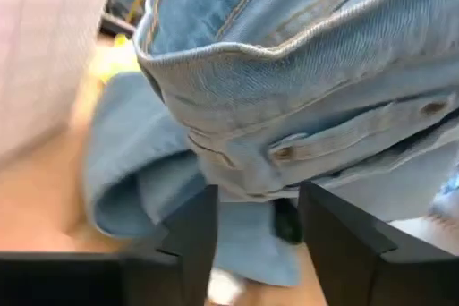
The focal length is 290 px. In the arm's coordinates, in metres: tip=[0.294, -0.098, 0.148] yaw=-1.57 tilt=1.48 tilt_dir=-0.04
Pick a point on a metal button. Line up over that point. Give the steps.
Metal button: pixel (432, 110)
Going straight down, the gripper lands: below the picture
Offset right in the picture ≈ 0.062 m
Offset up in the picture ≈ 0.031 m
Picture right, in the arm's axes = (cos(yaw), sin(yaw)) = (cos(-1.57), sin(-1.57)) = (0.001, -1.000)
Picture up, in the arm's axes = (-sin(yaw), cos(yaw)) = (1.000, 0.001)
Move = offset right × picture right + offset up × picture up = 0.062 × (0.001, -1.000) + 0.031 × (1.000, 0.001) = (0.031, -0.062) m
Goal = tip + move = (0.294, -0.098) + (0.031, -0.062) = (0.325, -0.160) m
Length of the move = √(0.031² + (-0.062)²) = 0.069 m
Lined up before the move (within 0.02 m)? 0.069 ≥ 0.02, so no
